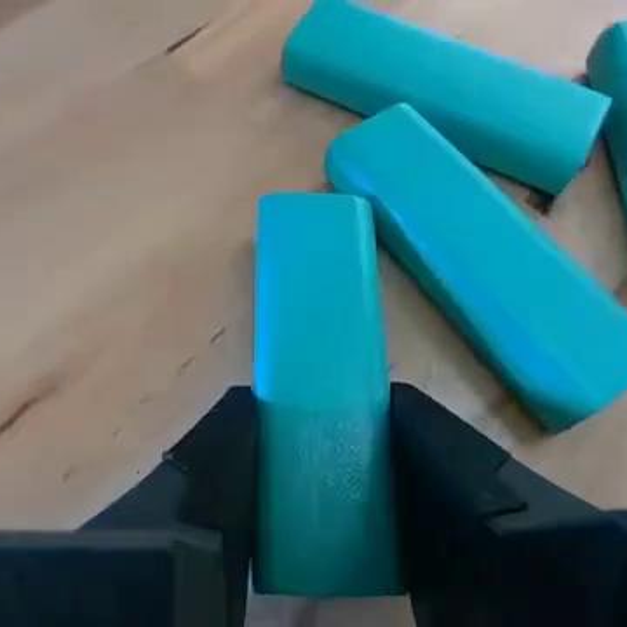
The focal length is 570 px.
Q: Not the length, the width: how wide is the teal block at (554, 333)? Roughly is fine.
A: Around 22mm across.
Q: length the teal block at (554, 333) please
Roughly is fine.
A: Best guess, 67mm.
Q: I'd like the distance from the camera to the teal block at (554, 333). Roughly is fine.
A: It's 93mm away.
